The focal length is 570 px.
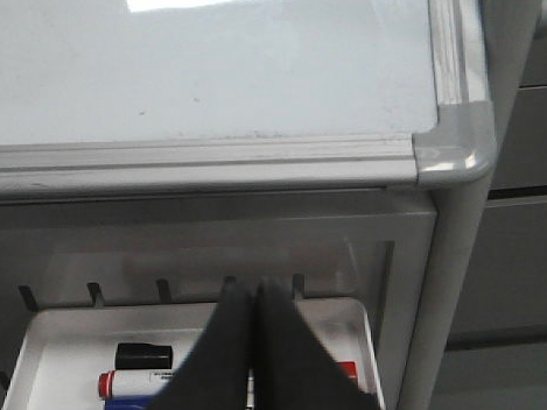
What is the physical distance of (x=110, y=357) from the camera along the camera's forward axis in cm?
34.2

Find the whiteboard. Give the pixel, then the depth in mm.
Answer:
(116,55), 229 mm

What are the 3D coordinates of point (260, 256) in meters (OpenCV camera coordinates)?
(-0.007, 0.029, 0.326)

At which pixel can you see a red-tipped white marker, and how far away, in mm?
(144, 382), 324 mm

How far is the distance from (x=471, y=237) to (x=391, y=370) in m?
0.131

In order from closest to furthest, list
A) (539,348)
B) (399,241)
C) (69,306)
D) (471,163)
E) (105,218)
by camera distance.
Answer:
(471,163), (105,218), (399,241), (69,306), (539,348)

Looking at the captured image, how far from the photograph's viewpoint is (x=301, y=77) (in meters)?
0.230

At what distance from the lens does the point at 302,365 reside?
0.084m

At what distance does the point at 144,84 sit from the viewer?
0.228 m

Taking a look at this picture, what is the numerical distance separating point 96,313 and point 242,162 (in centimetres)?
17.6

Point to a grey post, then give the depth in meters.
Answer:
(464, 253), 0.309 meters

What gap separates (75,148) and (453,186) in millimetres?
149

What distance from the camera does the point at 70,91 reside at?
0.742ft

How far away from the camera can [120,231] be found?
0.936 ft

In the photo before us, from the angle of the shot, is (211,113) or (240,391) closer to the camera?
(240,391)

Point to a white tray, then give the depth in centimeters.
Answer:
(39, 339), 33.7 centimeters

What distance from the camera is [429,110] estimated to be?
228 mm

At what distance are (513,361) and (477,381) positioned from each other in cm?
8.0

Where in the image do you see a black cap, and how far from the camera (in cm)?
(144, 354), 33.6 cm

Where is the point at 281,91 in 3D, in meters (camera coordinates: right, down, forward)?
(0.003, -0.046, 0.229)

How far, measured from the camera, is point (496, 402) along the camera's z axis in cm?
113.0
